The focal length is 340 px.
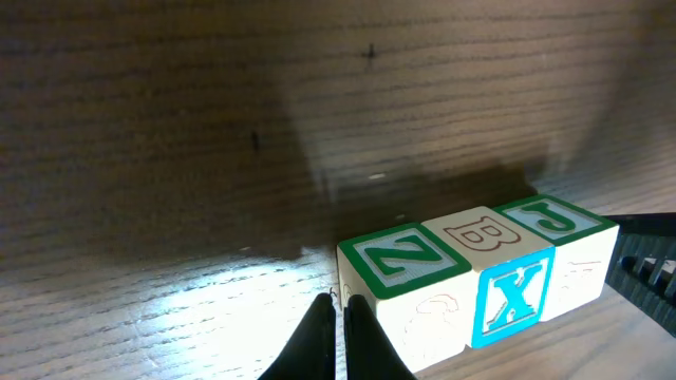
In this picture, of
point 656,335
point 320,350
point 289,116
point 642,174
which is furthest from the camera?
point 656,335

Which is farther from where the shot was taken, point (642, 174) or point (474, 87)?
point (642, 174)

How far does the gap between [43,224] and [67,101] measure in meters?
0.029

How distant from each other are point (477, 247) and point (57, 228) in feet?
0.357

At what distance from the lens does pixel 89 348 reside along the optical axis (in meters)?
0.091

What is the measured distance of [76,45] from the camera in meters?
0.069

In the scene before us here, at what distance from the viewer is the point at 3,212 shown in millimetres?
74

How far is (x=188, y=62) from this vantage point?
0.255ft

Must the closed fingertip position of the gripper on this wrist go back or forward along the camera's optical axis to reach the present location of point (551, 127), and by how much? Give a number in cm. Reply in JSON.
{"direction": "forward", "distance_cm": 3.2}

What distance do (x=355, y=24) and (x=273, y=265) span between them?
0.234 feet

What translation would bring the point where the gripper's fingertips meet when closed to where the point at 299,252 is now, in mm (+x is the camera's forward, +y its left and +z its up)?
(10, 12, 15)

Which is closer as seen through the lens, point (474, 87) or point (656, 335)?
point (474, 87)

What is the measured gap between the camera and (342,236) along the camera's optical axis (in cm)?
10.9

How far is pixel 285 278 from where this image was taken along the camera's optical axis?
0.107 metres

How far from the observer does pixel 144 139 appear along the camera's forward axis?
3.13 inches

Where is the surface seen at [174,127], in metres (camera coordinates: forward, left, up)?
(0.081, 0.039, 0.015)

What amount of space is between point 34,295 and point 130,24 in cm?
6.8

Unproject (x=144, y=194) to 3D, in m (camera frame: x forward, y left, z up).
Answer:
(0.084, 0.048, -0.001)

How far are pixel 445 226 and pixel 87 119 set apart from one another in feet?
0.332

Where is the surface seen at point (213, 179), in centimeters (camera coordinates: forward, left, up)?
(8.9, 3.3, 0.3)

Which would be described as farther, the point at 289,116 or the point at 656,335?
the point at 656,335

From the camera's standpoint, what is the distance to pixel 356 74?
9.3 centimetres

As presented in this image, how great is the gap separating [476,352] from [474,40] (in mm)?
135

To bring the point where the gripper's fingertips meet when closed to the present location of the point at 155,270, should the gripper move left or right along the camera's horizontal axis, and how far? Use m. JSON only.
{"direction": "left", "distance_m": 0.048}

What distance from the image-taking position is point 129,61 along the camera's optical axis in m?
0.074

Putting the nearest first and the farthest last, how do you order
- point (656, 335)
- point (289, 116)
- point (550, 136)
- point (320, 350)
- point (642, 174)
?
point (320, 350), point (289, 116), point (550, 136), point (642, 174), point (656, 335)

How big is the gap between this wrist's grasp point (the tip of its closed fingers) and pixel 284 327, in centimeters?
2.8
